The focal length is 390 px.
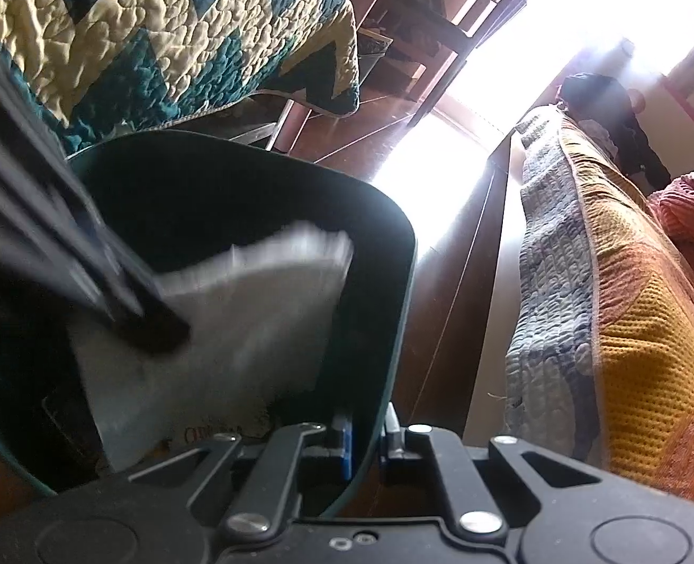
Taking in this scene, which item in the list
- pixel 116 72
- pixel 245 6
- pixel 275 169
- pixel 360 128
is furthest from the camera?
pixel 360 128

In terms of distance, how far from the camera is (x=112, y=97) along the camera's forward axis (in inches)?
11.12

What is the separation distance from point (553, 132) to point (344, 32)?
55.8cm

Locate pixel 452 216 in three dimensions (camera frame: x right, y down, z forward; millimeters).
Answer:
(282, -179, 1026)

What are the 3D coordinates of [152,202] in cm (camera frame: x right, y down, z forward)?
(-12.4, -5.3, 22.6)

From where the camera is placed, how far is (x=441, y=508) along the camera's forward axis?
0.059 metres

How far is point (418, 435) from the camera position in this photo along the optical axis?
9.6 centimetres

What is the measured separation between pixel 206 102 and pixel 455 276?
60.6 cm

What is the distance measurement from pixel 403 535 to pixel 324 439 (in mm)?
53

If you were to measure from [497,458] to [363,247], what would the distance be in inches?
6.00

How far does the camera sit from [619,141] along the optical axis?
103.0 centimetres

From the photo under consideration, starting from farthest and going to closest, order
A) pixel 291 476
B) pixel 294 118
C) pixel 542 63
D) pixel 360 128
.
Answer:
pixel 542 63, pixel 360 128, pixel 294 118, pixel 291 476

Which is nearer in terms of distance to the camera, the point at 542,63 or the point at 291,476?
the point at 291,476

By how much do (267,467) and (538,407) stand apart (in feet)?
0.737

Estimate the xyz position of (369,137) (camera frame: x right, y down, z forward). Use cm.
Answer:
(6.3, -42.9, 111.5)

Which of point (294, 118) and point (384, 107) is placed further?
point (384, 107)

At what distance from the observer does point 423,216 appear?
3.098ft

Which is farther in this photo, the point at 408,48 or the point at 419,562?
the point at 408,48

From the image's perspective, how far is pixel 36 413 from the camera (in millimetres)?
170

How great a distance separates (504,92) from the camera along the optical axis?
4.808 feet

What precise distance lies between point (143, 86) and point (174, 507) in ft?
1.224

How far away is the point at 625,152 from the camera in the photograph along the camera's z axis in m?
1.036

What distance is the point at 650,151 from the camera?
1059 millimetres
